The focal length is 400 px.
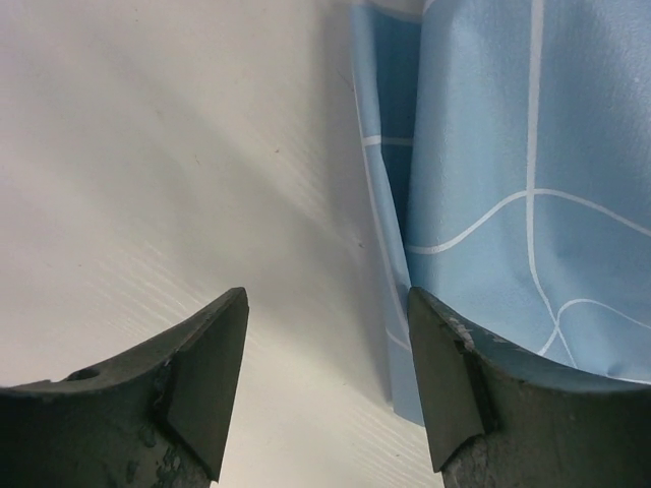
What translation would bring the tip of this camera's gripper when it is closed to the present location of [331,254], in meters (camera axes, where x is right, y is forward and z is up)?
(0.002, 0.031, 0.014)

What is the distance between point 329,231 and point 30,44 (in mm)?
125

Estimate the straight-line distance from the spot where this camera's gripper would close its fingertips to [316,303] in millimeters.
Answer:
41

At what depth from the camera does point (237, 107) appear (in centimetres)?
15.0

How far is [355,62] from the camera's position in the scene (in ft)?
0.44

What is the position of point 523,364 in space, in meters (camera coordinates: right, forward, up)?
(0.038, 0.078, -0.024)

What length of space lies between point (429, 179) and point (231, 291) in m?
0.08

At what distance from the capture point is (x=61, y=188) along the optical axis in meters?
0.15

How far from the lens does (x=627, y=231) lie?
135 millimetres

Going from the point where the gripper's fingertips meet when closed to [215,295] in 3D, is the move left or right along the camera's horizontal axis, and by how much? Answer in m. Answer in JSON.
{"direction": "left", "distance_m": 0.050}

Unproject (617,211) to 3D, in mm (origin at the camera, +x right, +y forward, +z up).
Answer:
(96, 132, 10)

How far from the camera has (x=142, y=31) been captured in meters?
0.14

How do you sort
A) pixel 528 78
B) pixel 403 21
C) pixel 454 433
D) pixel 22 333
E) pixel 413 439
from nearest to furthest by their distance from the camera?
pixel 454 433
pixel 528 78
pixel 403 21
pixel 22 333
pixel 413 439

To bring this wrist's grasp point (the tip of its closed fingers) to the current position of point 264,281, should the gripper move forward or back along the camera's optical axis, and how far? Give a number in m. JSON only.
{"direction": "forward", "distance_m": 0.031}

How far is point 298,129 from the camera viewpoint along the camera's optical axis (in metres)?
0.16

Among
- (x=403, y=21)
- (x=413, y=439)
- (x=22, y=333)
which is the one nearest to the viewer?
(x=403, y=21)

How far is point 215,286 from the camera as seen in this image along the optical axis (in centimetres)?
17.7

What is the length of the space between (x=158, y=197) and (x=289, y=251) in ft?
0.19

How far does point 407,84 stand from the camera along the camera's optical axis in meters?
0.15

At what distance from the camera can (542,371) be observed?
7.3 cm

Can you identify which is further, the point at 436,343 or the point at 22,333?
the point at 22,333

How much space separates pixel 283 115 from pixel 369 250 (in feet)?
0.23

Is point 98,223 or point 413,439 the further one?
point 413,439

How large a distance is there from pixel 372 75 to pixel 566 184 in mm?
78

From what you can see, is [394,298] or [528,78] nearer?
[528,78]

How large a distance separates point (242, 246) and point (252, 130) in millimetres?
49

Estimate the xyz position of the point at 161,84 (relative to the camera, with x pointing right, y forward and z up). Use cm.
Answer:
(-6.2, 14.3, 5.7)
